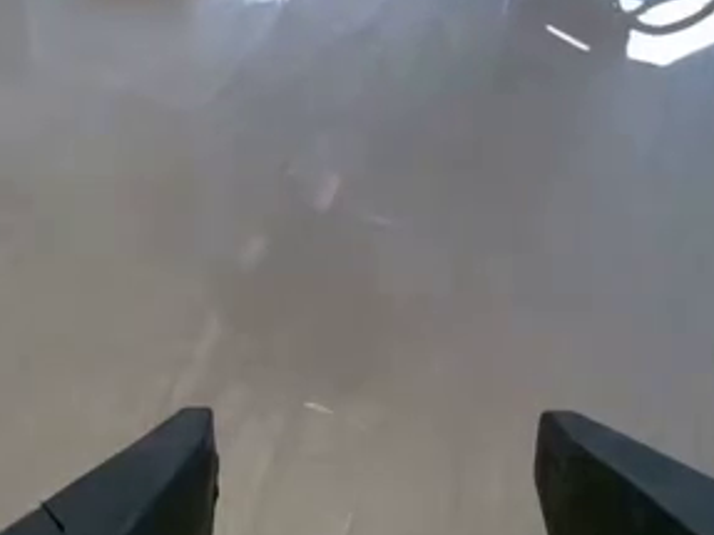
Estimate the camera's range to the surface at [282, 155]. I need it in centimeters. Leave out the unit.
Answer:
37.5
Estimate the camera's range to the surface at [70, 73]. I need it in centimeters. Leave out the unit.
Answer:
40.4
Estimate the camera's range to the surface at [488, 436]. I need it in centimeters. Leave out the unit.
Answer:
28.0
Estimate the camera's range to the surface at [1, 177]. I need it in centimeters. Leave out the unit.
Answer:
34.5
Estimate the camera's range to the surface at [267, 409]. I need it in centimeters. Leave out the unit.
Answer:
27.7
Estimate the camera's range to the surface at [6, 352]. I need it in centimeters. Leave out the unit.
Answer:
28.1
